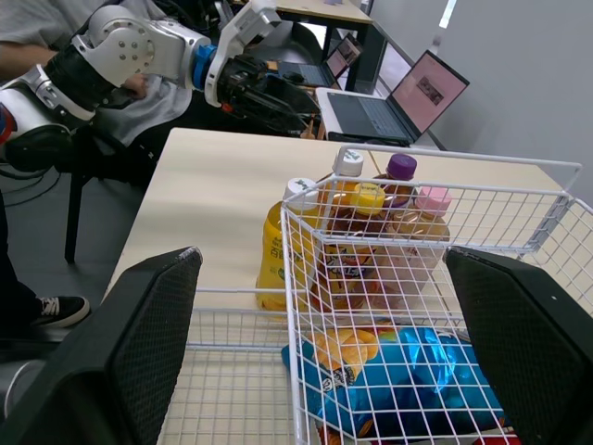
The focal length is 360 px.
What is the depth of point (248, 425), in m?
0.299
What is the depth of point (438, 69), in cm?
110.3
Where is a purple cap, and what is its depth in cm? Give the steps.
Location: (402, 166)
Edge pixels: (388, 163), (414, 171)
Span in pixels = √((414 − 388)² + (171 − 163)²) = 27 px
True span ≈ 2.9 cm
Distance = focal length × true span ÷ span in pixels = 360 × 2.9 ÷ 27 = 38.7 cm
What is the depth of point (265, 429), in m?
0.299
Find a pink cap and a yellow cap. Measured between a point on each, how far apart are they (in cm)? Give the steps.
Pink cap: at (433, 199), depth ≈ 33.4 cm
Yellow cap: at (367, 199), depth ≈ 32.7 cm
Difference in the image plane ≈ 6.2 cm
Depth difference = 33.4 − 32.7 = 0.7 cm
Distance = √(difference in the image plane² + depth difference²) = √(6.2² + 0.7²) = 6.2 cm
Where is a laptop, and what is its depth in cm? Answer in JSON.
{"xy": [398, 120], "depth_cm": 117.4}
